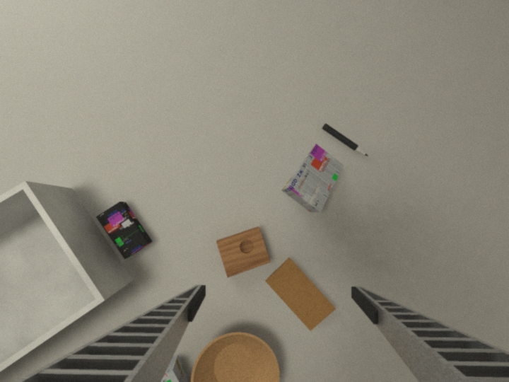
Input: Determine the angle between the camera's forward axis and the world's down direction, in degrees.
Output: 8°
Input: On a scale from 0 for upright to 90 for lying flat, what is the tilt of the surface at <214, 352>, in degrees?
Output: 46°
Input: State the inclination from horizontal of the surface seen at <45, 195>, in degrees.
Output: 90°
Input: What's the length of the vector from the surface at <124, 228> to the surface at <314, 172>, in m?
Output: 0.29 m
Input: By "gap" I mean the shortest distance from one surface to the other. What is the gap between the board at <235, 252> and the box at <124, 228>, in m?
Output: 0.09 m
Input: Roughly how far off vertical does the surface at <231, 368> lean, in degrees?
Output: 90°
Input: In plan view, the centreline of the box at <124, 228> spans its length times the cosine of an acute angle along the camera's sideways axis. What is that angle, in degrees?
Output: 55°
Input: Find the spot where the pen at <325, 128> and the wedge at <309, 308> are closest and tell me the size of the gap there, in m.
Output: 0.21 m
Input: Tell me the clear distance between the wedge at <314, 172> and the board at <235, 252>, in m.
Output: 0.07 m
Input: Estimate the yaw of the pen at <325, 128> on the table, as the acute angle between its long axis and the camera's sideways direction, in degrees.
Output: 33°
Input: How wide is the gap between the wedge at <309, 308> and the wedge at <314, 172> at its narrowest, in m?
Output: 0.08 m
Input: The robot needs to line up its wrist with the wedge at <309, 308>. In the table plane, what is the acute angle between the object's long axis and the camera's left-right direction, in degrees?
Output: 48°
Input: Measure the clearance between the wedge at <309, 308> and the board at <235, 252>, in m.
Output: 0.02 m
